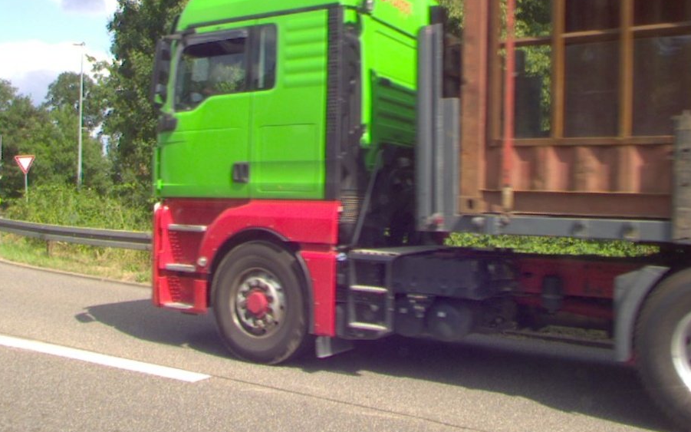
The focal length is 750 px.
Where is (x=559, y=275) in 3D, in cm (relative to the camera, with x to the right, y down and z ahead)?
(170, 45, 614)

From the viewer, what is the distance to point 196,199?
710cm

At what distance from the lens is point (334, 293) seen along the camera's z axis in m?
6.19

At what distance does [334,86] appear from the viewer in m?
6.25

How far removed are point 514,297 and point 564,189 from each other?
55.6 inches

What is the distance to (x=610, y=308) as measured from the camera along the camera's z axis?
20.8ft

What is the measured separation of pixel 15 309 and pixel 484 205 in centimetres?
615

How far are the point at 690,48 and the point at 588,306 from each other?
2.66 m

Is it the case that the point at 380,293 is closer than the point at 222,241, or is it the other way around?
the point at 380,293

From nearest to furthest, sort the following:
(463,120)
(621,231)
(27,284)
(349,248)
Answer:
1. (621,231)
2. (463,120)
3. (349,248)
4. (27,284)

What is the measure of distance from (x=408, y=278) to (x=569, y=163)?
1529mm

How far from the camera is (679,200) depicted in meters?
4.99

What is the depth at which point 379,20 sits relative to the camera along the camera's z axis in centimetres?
656

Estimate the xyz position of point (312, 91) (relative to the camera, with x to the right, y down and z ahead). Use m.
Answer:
(-0.28, -1.02, 6.34)

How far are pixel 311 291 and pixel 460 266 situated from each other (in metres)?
1.27

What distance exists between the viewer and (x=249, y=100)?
668cm

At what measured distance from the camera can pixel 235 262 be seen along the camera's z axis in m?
6.72

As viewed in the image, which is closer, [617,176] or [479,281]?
[617,176]

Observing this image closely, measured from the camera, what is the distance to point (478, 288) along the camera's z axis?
228 inches

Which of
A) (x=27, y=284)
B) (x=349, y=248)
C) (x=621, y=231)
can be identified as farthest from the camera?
(x=27, y=284)

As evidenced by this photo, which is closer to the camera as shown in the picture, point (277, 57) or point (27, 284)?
point (277, 57)

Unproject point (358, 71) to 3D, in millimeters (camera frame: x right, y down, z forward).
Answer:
(102, -1156, 6223)

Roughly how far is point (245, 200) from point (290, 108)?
2.99ft
